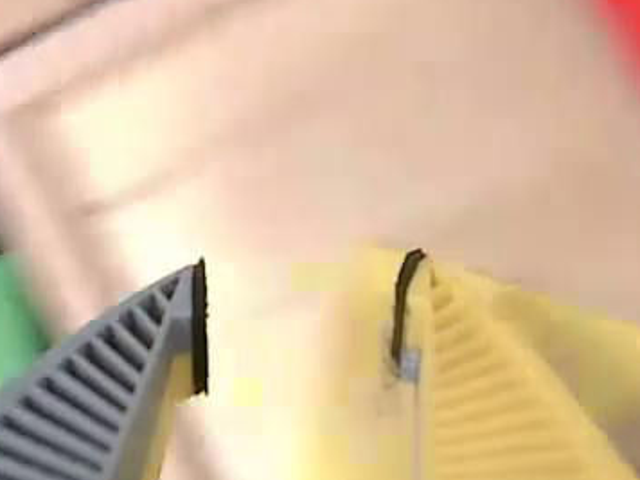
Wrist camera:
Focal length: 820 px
The image puts the tray at <407, 67> at a depth of 0.159 m.
Measured in 3D, the distance from the tray at <407, 67> to the spot at <175, 0> is 0.047 m.
The spot at <110, 148> is at a depth of 0.157 m.
